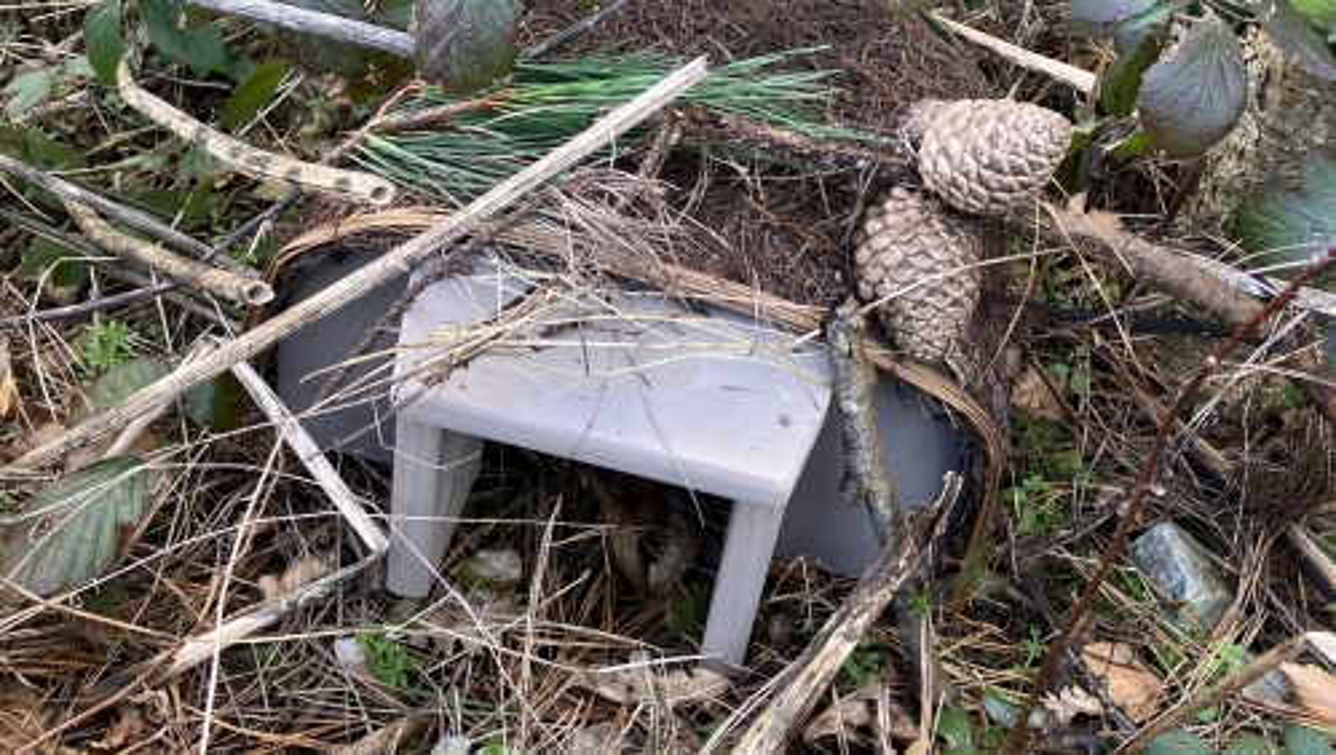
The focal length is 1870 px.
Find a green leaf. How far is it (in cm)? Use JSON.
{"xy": [1195, 92], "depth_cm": 92.0}
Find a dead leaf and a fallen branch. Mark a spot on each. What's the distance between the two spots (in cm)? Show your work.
Dead leaf: at (651, 684), depth ~ 95.7 cm
Fallen branch: at (879, 485), depth ~ 94.6 cm
Difference across the image ~ 15.3 cm
Depth difference = 95.7 - 94.6 = 1.1 cm
Total distance = sqrt(difference across the image**2 + depth difference**2) = sqrt(15.3**2 + 1.1**2) = 15.3 cm
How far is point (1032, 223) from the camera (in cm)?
98.4
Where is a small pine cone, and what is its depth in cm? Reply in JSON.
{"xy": [919, 261], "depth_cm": 94.5}
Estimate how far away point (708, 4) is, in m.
1.074
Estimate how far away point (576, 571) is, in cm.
102.7
